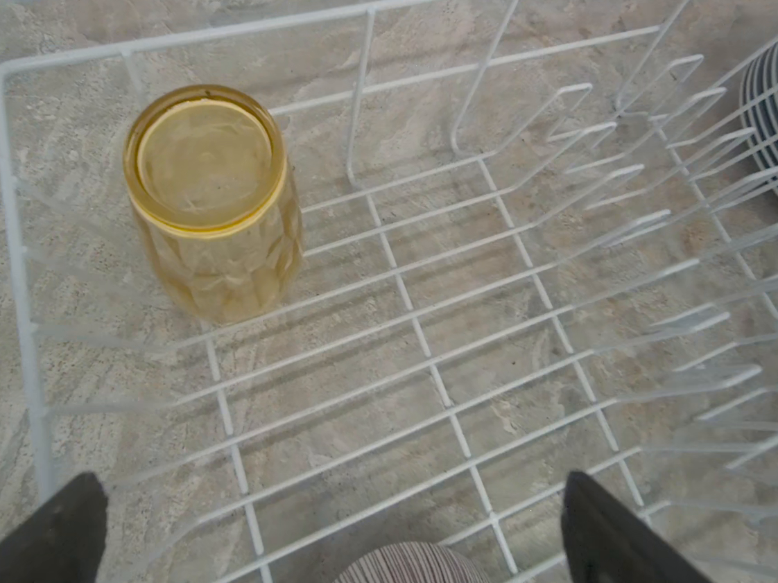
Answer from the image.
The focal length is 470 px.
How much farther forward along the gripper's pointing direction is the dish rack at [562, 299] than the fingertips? 189 mm
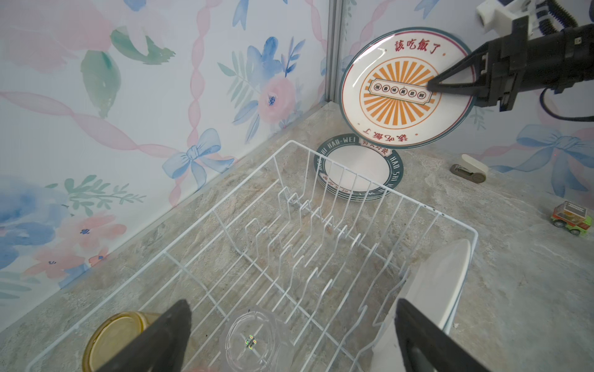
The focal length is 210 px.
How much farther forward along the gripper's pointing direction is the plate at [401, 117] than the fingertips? 308 mm
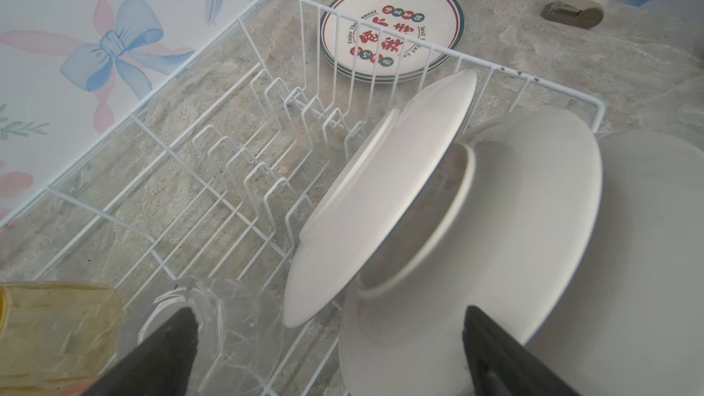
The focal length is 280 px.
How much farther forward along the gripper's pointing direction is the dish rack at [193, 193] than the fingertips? 228 mm
